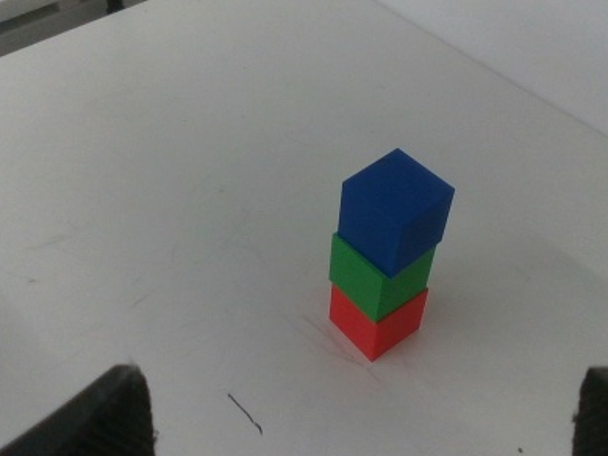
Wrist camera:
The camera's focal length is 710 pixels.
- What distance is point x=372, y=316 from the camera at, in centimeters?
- About 49.1 cm.
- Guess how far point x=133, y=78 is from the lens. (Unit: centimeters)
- It's about 72.9 cm away.
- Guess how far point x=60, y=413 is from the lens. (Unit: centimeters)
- 9.7 cm, roughly.
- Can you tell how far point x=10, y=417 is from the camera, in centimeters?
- It's about 49.6 cm away.
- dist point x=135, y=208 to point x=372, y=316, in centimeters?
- The distance is about 24.5 cm.
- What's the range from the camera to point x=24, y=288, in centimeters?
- I'd estimate 56.5 cm.
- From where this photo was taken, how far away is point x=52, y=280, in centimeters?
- That's 57.0 cm.
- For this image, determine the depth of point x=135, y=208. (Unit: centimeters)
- Approximately 61.9 cm.
